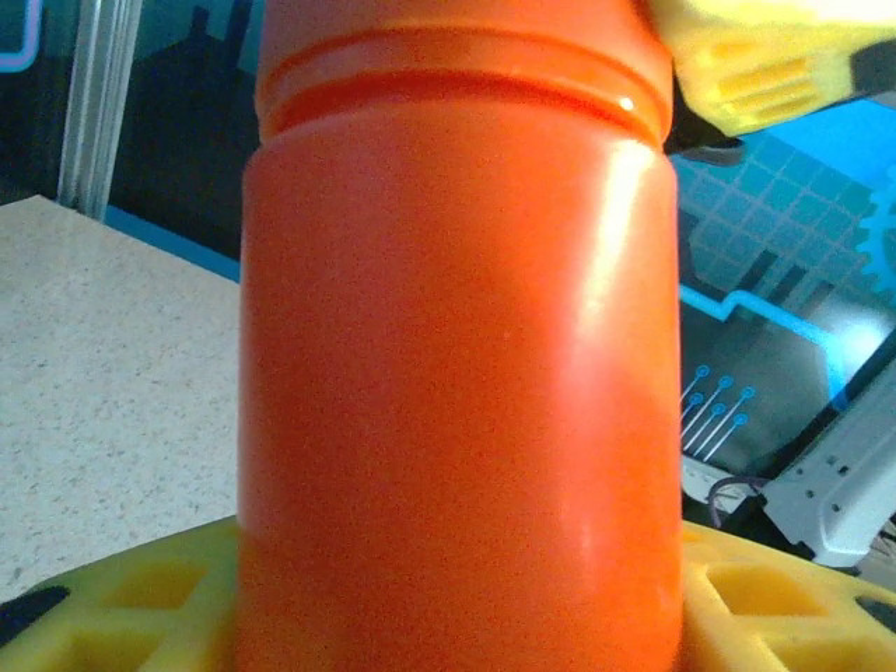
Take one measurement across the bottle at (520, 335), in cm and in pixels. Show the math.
Real size ≈ 4.7 cm
Opposite edges: (242, 335), (678, 335)
Apparent size = 678 − 242 = 436 px
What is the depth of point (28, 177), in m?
0.589
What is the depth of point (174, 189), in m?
0.668
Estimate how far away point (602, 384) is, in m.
0.052
